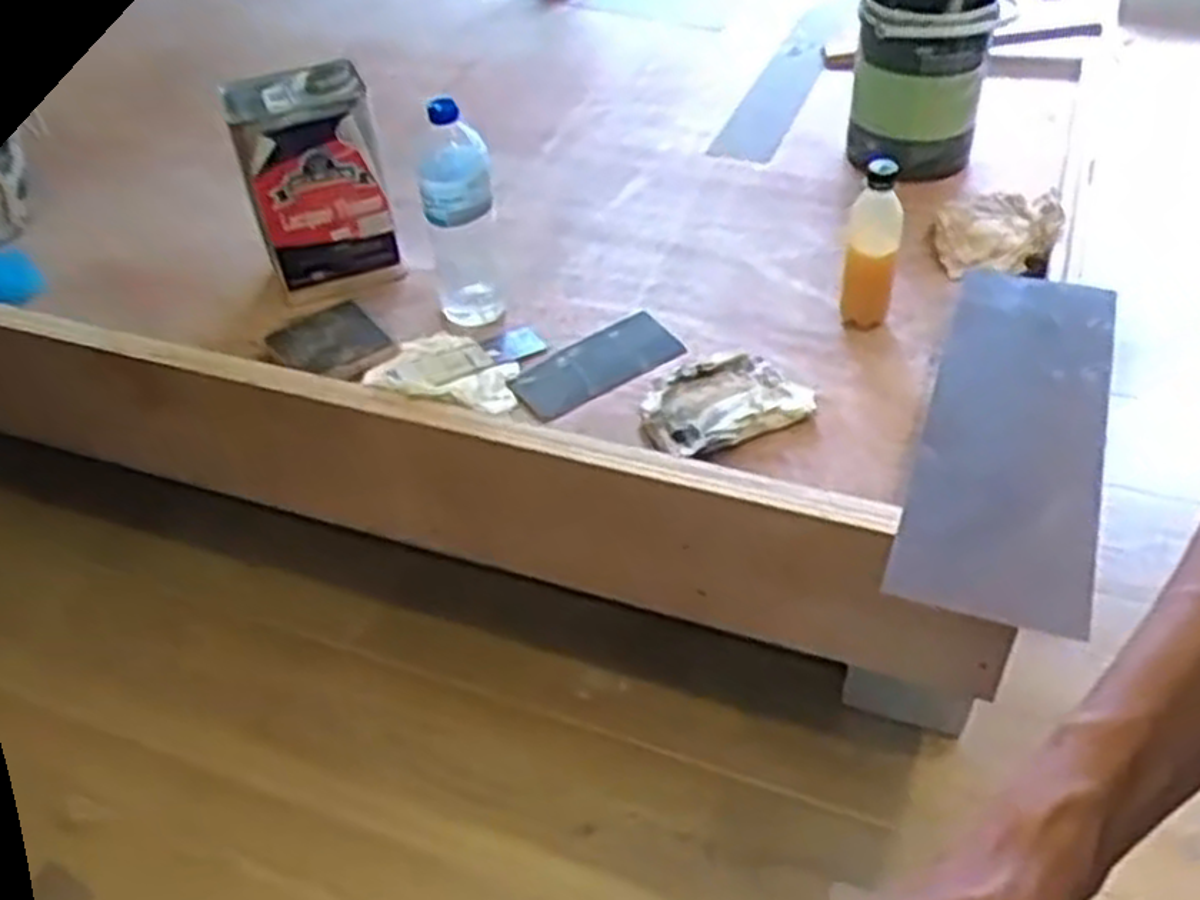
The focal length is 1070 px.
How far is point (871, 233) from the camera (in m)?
1.11
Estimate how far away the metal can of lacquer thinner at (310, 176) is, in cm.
116.4
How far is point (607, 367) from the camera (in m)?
1.14
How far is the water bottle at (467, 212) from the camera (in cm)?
112.7
